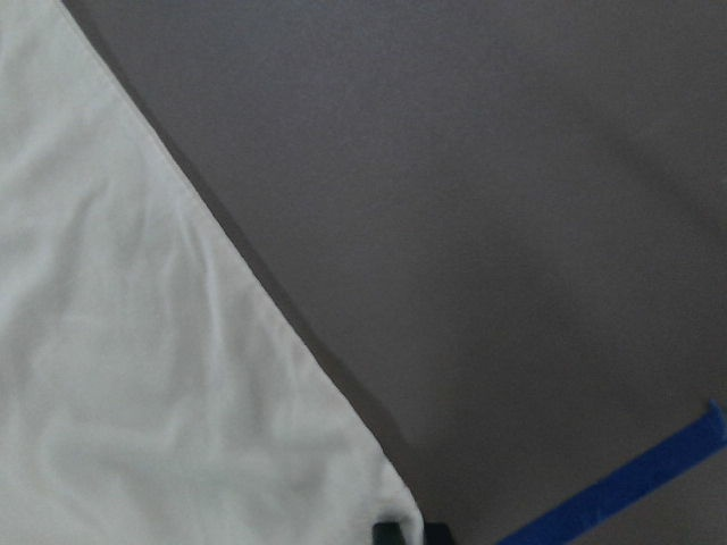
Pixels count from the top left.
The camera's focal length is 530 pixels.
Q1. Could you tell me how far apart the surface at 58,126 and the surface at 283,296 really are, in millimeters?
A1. 100mm

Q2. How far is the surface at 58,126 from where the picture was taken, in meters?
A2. 0.181m

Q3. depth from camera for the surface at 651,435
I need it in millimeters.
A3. 149mm

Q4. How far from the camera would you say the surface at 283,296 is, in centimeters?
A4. 16.7cm

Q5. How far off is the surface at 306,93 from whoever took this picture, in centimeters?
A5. 16.9cm

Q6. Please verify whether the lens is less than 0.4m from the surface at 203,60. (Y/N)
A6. Y

